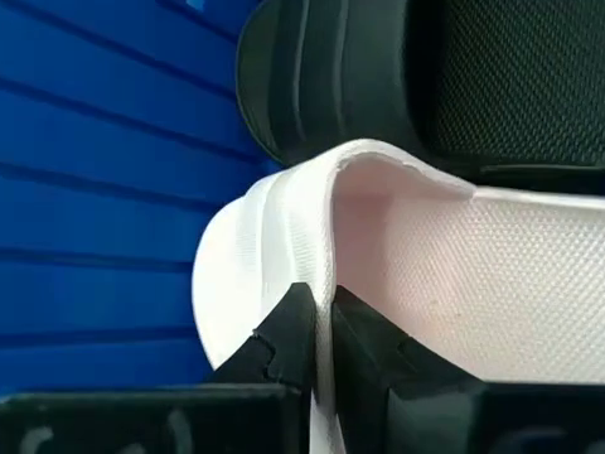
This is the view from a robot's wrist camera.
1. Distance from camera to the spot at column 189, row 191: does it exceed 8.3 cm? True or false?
true
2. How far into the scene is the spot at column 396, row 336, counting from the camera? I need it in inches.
3.0 in
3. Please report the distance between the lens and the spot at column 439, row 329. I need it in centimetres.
14.9 cm
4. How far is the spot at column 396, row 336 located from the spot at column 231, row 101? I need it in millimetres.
179 mm
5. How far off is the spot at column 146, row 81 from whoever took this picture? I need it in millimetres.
188 mm
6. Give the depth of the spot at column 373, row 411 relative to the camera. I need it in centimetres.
6.3 cm
